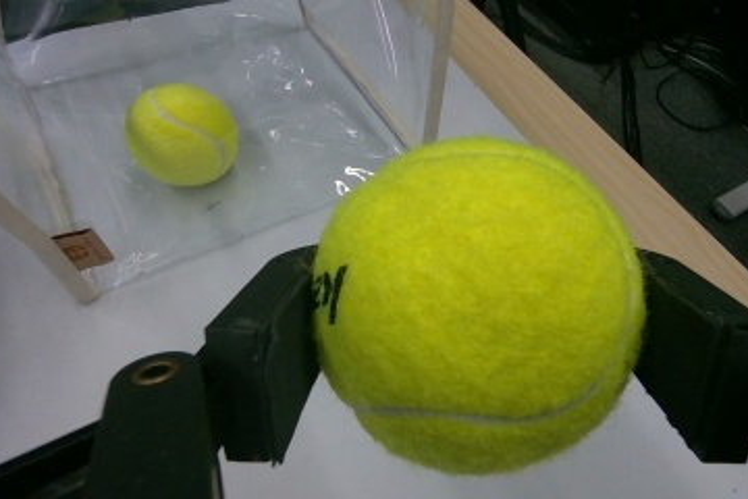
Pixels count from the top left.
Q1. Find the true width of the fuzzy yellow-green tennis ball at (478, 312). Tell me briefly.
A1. Edge to edge, the fuzzy yellow-green tennis ball at (478, 312) spans 5.9 cm.

